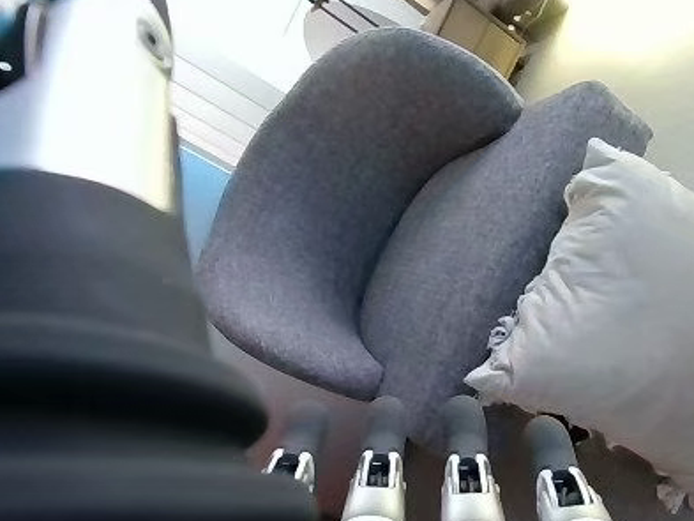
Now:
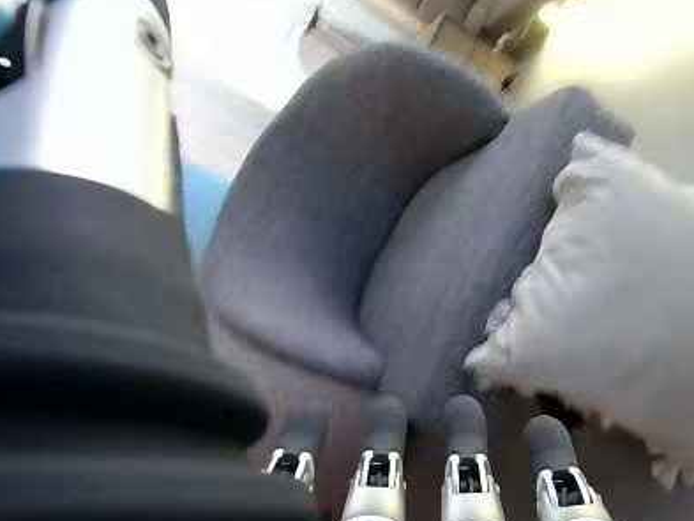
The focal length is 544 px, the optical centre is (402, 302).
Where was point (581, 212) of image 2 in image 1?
[592, 224]
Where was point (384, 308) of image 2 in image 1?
[385, 310]
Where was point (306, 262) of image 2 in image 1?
[307, 257]
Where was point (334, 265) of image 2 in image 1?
[336, 261]
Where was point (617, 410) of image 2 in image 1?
[622, 434]
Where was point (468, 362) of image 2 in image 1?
[470, 379]
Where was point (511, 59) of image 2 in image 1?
[525, 38]
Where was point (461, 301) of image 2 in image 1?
[464, 312]
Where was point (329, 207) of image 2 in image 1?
[331, 200]
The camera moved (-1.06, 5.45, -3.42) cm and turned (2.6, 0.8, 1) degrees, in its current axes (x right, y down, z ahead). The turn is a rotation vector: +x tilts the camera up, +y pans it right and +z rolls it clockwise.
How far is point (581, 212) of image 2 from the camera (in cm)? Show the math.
Same point in image 1: (592, 224)
Lens distortion: small
Corrected for the turn = (592, 224) rotated by (-2.6, -0.8, -1) degrees = (581, 246)
Parallax in y = 246 - 212 = 34 px
Pixels from centre = 246 - 302 = -56 px
Depth = (focal length * move down - pixels from centre * move ahead) / parallax = (544 * 5.45 - (-56) * (-3.42)) / 34 = (2964.8 - 191.52) / 34 = 2773.28 / 34 = 81.6 cm
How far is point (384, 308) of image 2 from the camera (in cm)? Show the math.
Same point in image 1: (385, 310)
Lens distortion: small
Corrected for the turn = (385, 310) rotated by (-2.6, -0.8, -1) degrees = (378, 335)
Parallax in y = 335 - 308 = 27 px
Pixels from centre = 335 - 302 = 33 px
Depth = (focal length * move down - pixels from centre * move ahead) / parallax = (544 * 5.45 - 33 * (-3.42)) / 27 = (2964.8 - (-112.86)) / 27 = 3077.66 / 27 = 114.0 cm
